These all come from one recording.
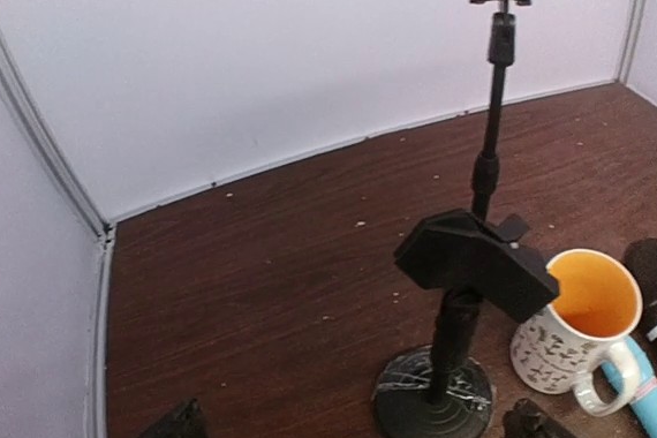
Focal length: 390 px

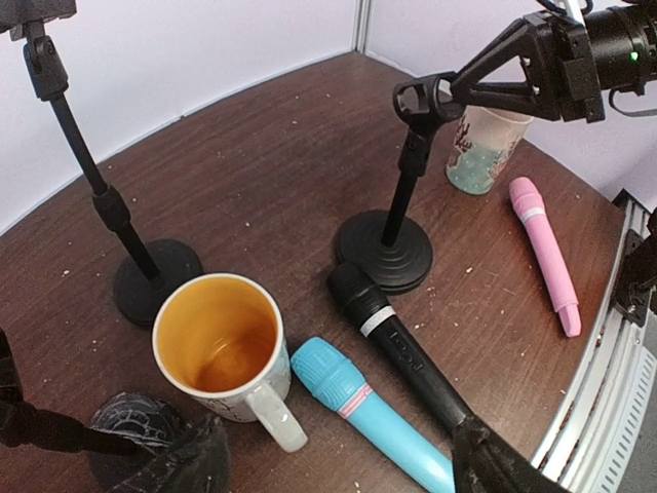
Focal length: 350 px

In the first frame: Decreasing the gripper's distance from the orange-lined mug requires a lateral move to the right.
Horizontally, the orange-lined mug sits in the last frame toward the left.
